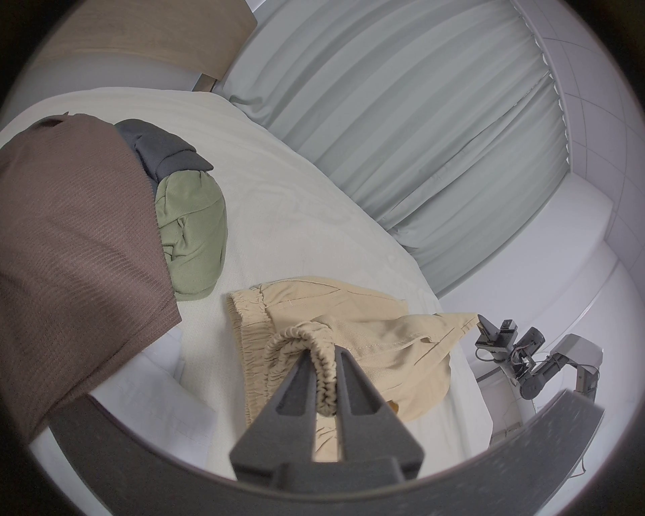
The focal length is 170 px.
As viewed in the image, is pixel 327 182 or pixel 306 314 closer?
pixel 306 314

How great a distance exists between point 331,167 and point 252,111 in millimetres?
563

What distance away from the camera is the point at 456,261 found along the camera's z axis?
60.33 inches

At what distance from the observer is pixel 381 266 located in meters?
0.556

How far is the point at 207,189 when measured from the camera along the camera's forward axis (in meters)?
0.159

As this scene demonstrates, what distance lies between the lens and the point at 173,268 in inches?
4.19

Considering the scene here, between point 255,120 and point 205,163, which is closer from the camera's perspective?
point 205,163

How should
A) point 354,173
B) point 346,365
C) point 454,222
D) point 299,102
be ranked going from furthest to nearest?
point 454,222 → point 354,173 → point 299,102 → point 346,365

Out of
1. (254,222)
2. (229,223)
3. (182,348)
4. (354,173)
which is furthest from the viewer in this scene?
(354,173)

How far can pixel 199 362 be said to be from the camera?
0.100 m

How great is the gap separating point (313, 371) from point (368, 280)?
0.346 meters

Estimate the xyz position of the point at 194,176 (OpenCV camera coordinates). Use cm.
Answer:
(-13.6, -8.7, 14.8)

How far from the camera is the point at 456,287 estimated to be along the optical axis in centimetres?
170.7

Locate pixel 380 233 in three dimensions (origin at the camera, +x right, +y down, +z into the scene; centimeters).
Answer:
(35.1, -15.2, 102.1)

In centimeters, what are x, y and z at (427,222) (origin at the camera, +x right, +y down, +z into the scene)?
(83.8, -28.6, 124.7)

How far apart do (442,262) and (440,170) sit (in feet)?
3.120

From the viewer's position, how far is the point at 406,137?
0.867 meters

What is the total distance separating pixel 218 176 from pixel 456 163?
1.389 meters

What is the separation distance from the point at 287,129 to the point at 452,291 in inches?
88.16

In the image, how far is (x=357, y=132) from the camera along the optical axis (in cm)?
86.8

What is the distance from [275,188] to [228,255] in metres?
0.237

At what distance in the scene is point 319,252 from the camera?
1.054ft
